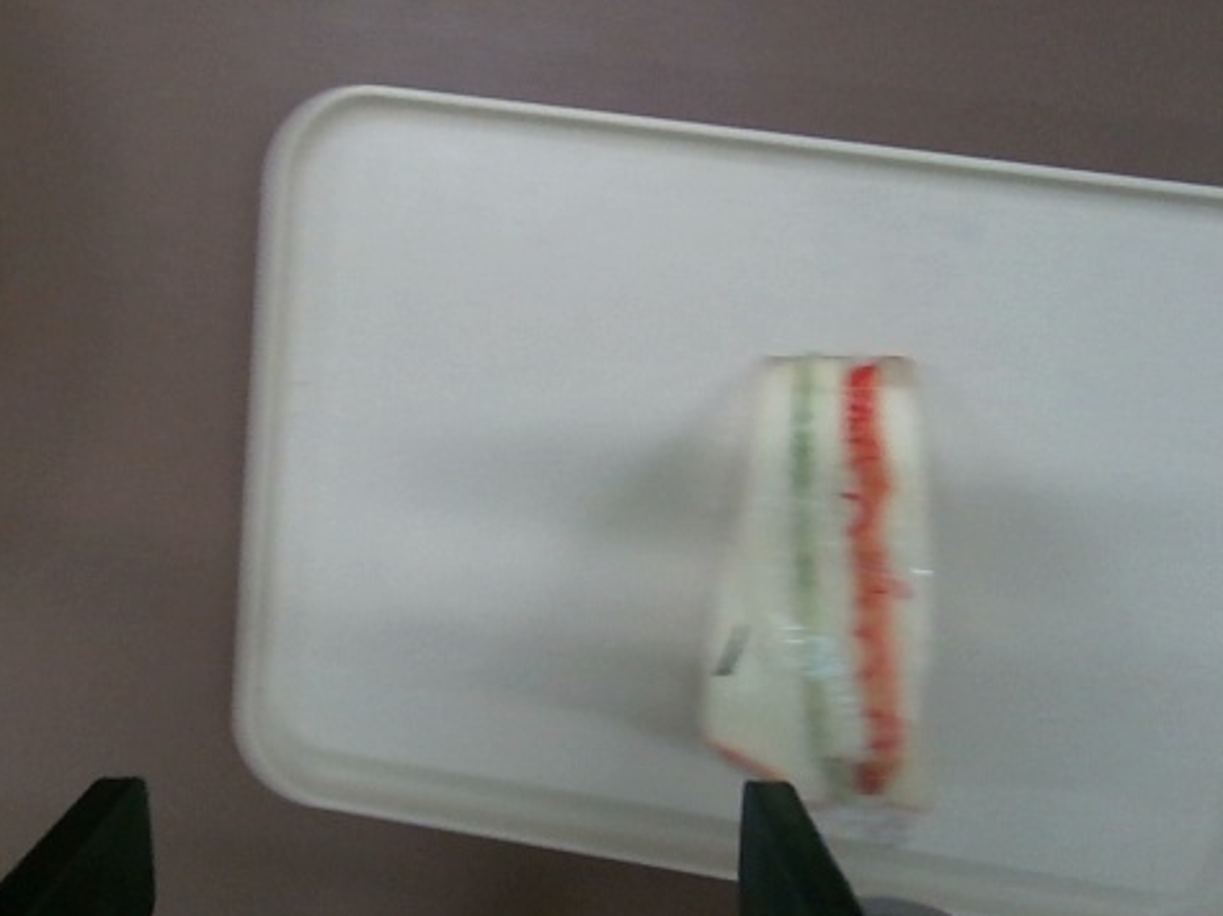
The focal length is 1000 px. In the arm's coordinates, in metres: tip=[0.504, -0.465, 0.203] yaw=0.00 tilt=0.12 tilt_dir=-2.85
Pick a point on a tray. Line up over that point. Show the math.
Tray: pixel (470, 359)
Spot straight below the gripper: (555, 506)
Gap right in the picture ≈ -0.029 m
Gap up in the picture ≈ 0.052 m
Picture right, in the arm's axes = (cos(yaw), sin(yaw)) = (cos(0.00), sin(0.00)) = (1.000, 0.000)
Picture up, in the arm's axes = (-sin(yaw), cos(yaw)) = (0.000, 1.000)
Move = gap right · picture right + gap up · picture up = -0.029 · (1.000, 0.000) + 0.052 · (0.000, 1.000) = (-0.029, 0.052) m
Goal = tip + move = (0.504, -0.465) + (-0.029, 0.052) = (0.475, -0.413) m
Length of the move = √((-0.029)² + 0.052²) = 0.060 m
Lined up before moving (within 0.02 m)? 0.060 ≥ 0.02, so no
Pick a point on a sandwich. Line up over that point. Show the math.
Sandwich: pixel (834, 587)
Spot straight below the gripper: (555, 506)
Gap right in the picture ≈ 0.093 m
Gap up in the picture ≈ -0.019 m
Picture right, in the arm's axes = (cos(yaw), sin(yaw)) = (cos(0.00), sin(0.00)) = (1.000, 0.000)
Picture up, in the arm's axes = (-sin(yaw), cos(yaw)) = (0.000, 1.000)
Move = gap right · picture right + gap up · picture up = 0.093 · (1.000, 0.000) + (-0.019) · (0.000, 1.000) = (0.093, -0.019) m
Goal = tip + move = (0.504, -0.465) + (0.093, -0.019) = (0.597, -0.484) m
Length of the move = √(0.093² + (-0.019)²) = 0.095 m
Lined up before moving (within 0.02 m)? 0.095 ≥ 0.02, so no
